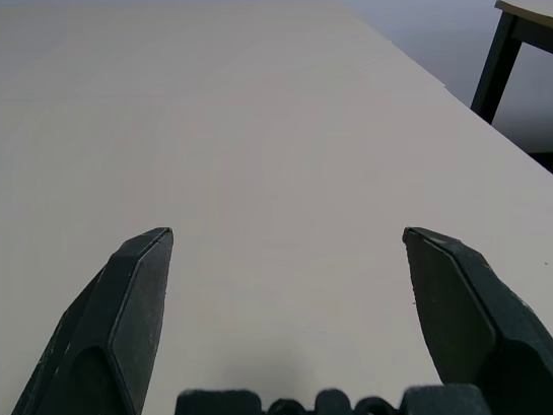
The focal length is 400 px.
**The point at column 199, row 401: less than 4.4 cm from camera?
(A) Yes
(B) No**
B

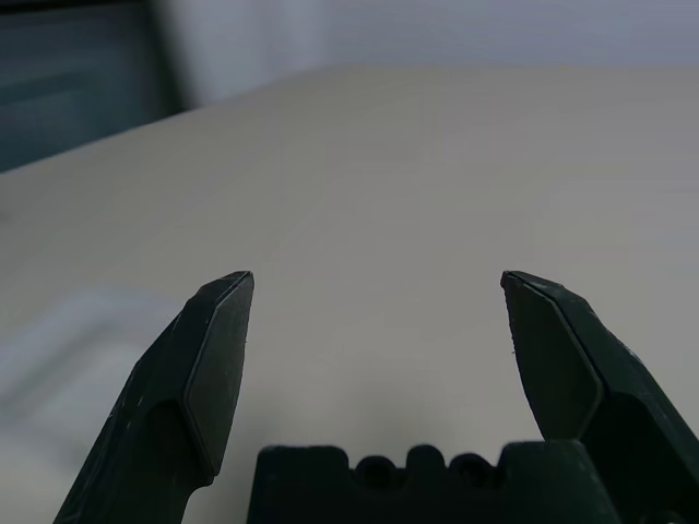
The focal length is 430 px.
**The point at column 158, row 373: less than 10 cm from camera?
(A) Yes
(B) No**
A

